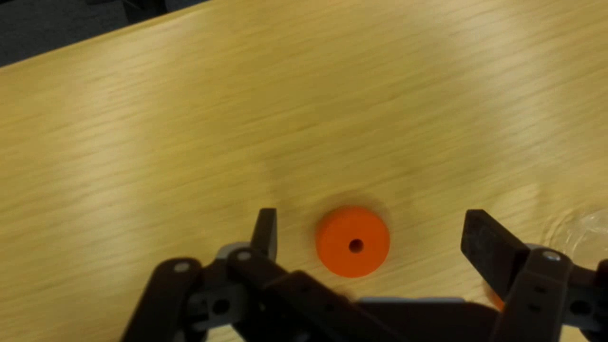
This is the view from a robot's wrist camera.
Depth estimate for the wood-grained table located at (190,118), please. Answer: About 166 millimeters.
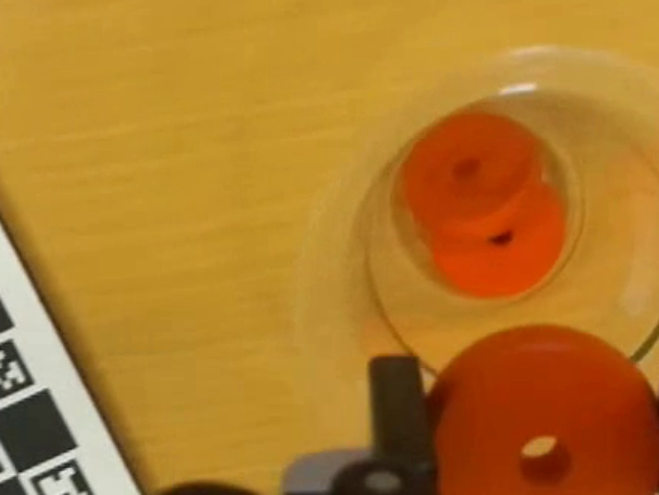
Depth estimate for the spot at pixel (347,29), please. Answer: About 305 millimeters.
